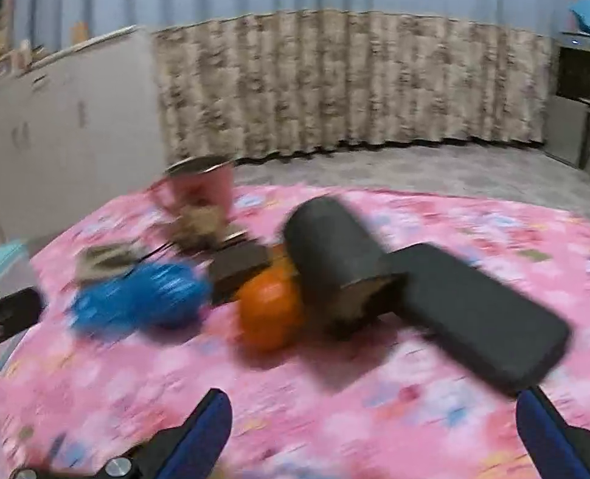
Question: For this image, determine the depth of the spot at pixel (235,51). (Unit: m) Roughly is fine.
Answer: about 2.03 meters

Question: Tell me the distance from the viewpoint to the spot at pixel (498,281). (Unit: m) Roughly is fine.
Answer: about 0.25 meters

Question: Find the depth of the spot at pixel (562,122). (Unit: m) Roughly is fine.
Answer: about 2.16 meters

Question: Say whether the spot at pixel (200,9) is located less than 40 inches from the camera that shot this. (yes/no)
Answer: no

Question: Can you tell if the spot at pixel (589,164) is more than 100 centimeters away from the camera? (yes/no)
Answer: yes

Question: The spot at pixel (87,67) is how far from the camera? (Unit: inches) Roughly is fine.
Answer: about 53 inches

